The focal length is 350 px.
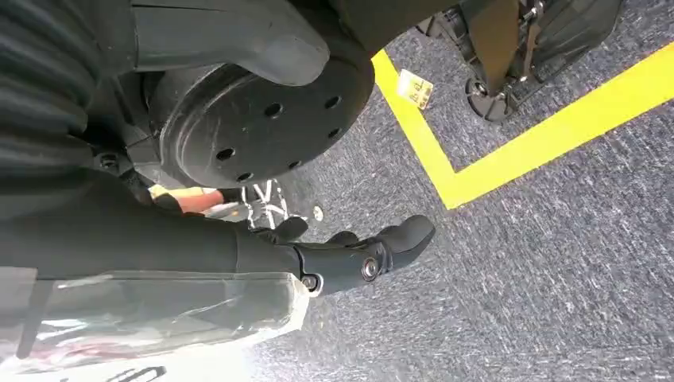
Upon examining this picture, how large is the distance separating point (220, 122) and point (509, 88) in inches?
21.63

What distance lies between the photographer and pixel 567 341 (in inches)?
24.81

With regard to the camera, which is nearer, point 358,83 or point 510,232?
point 358,83

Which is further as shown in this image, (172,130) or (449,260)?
(449,260)

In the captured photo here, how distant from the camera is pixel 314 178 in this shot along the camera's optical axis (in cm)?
107.1

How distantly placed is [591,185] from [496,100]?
20.1 centimetres

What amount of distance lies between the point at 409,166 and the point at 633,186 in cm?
40.5

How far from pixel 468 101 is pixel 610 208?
28.3 centimetres

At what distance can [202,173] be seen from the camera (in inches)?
6.75

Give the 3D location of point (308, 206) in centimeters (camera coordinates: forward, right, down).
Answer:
(113.3, -9.4, 4.2)

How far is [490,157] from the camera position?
25.47 inches

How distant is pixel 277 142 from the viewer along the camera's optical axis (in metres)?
0.177

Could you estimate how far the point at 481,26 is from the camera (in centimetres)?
30.1

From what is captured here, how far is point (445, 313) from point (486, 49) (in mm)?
666

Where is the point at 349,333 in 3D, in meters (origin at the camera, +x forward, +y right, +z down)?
(1.165, 0.041, 0.476)

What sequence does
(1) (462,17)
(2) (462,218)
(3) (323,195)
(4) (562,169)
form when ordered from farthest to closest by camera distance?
(3) (323,195)
(2) (462,218)
(4) (562,169)
(1) (462,17)

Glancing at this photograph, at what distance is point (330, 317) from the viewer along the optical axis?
1.217 metres

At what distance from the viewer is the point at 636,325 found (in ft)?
1.767

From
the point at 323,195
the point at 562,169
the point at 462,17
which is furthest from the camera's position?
the point at 323,195

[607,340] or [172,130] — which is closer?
[172,130]

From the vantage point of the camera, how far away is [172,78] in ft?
0.442

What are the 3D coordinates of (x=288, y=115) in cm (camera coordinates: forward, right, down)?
(16.0, -2.3, -3.6)

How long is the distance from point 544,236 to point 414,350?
20.73 inches
